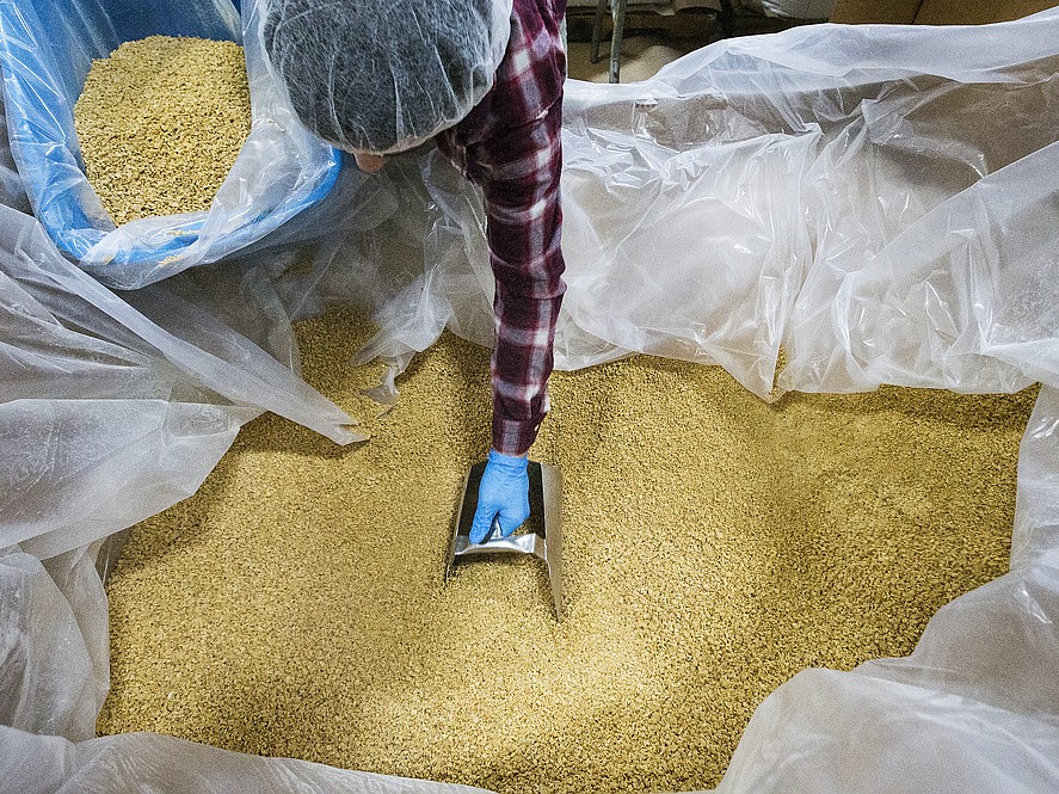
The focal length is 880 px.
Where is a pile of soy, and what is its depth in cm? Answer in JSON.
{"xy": [161, 124], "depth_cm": 132.0}
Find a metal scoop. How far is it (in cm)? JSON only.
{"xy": [510, 540], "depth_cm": 123.8}
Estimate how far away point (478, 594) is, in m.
1.225
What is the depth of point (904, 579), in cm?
118.7
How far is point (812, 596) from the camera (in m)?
1.194
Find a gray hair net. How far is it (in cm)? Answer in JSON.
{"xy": [382, 13], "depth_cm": 74.3}
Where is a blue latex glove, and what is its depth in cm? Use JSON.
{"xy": [502, 497], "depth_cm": 123.3}
